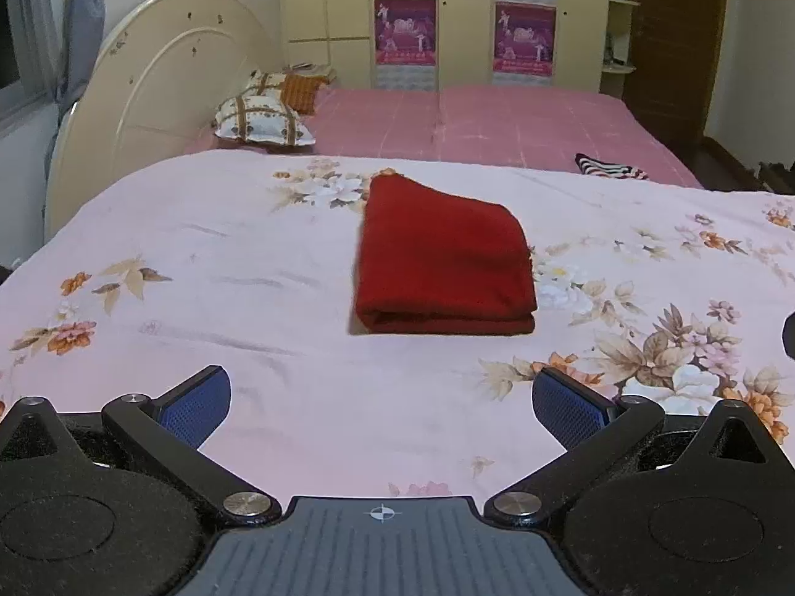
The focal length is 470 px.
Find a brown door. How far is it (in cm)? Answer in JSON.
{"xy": [673, 19], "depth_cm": 260.5}
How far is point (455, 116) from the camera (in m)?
1.806
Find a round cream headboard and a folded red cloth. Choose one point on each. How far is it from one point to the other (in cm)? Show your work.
Round cream headboard: at (161, 81), depth ≈ 150.2 cm
Folded red cloth: at (442, 263), depth ≈ 58.0 cm
Gap in the image plane ≈ 112.7 cm
Depth gap = 150.2 - 58.0 = 92.2 cm
Straight-line distance = √(gap in the image plane² + depth gap²) = √(112.7² + 92.2²) = 145.6 cm
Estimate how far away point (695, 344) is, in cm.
48.9
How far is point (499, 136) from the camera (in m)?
1.614
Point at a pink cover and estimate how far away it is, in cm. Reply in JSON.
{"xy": [476, 124], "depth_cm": 171.0}
